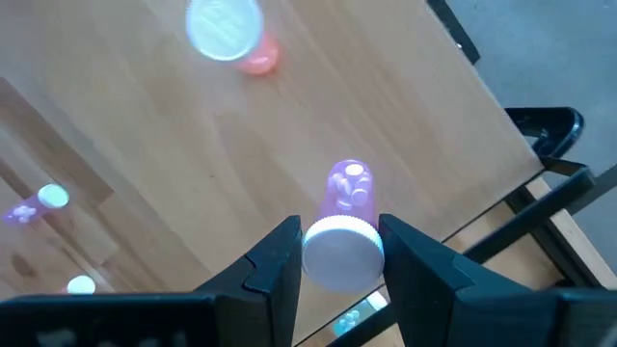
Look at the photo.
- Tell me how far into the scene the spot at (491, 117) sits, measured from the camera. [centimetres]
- Around 17.4 cm
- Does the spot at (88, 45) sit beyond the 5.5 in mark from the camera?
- Yep
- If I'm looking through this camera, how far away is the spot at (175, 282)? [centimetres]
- Around 36.4 cm
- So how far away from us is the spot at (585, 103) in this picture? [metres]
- Around 1.087 m
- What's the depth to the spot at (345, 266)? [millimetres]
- Around 95 mm
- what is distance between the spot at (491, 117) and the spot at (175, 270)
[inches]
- Around 13.8 in
